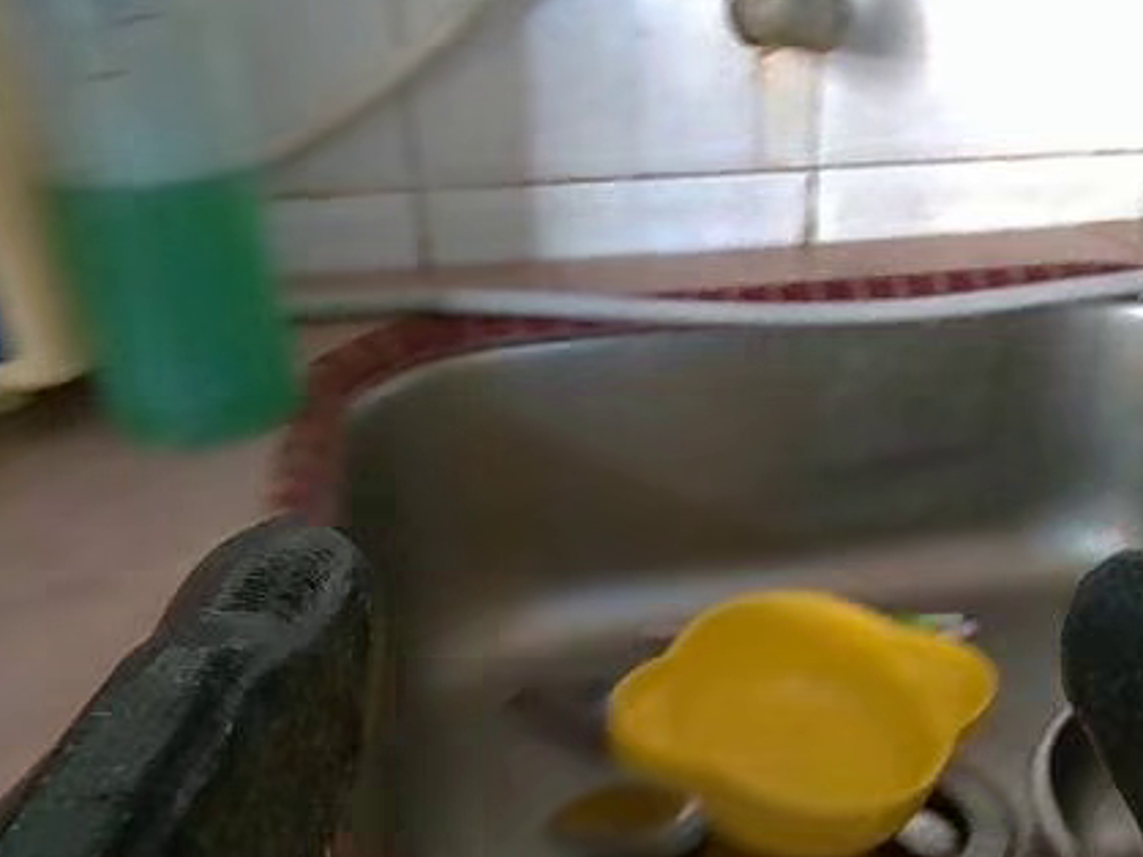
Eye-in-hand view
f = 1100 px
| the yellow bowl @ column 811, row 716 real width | 4 inches |
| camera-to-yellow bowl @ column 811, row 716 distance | 16 inches |
